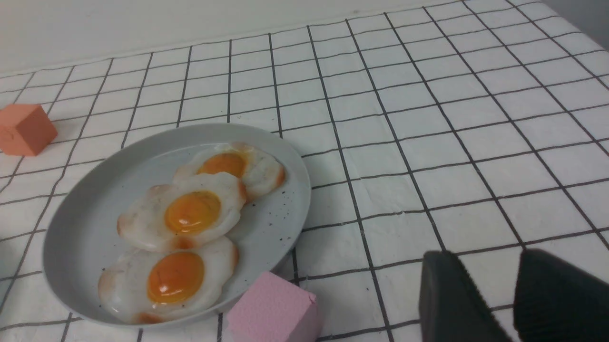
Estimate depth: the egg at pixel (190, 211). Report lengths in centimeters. 30 cm
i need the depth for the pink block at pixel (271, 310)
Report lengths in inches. 9 in
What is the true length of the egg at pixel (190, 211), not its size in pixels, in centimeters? 9 cm
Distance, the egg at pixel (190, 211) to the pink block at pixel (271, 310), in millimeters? 111 mm
